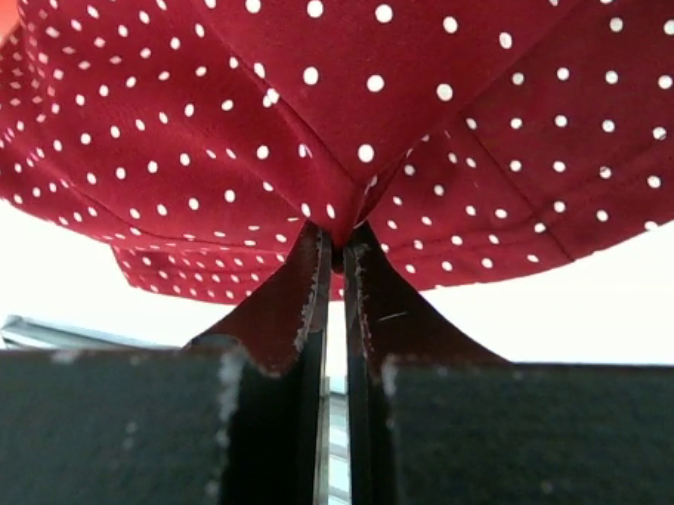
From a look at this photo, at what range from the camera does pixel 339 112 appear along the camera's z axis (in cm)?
16.4

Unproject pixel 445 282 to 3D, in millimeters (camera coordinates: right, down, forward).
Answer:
(39, 11, 207)

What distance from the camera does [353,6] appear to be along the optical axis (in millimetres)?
158

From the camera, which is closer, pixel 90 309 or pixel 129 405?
pixel 129 405

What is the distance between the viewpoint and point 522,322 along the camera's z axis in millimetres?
200

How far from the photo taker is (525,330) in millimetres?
201

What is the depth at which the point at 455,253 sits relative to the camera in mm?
200

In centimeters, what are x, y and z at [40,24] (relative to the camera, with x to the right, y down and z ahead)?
(-12.2, -9.4, 23.2)

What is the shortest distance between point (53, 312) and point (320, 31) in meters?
0.454

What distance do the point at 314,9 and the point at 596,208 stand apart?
10.2 centimetres

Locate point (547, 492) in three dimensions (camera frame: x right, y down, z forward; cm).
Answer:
(1.2, 1.4, 3.3)

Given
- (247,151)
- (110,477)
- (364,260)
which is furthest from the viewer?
(247,151)

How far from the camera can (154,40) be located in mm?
213

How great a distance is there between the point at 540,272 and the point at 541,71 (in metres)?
0.064

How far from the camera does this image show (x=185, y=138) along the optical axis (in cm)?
20.3

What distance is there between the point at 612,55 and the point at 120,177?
0.575ft

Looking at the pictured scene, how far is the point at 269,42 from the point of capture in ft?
0.549

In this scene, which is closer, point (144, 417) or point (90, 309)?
point (144, 417)

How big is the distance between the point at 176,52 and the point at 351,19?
8.1 centimetres

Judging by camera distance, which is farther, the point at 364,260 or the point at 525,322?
the point at 525,322

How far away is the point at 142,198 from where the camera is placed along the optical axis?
22.2 cm

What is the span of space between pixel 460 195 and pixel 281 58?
0.072m

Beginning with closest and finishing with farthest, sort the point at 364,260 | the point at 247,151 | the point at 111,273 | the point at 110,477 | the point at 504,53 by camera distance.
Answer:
the point at 110,477 → the point at 364,260 → the point at 504,53 → the point at 247,151 → the point at 111,273
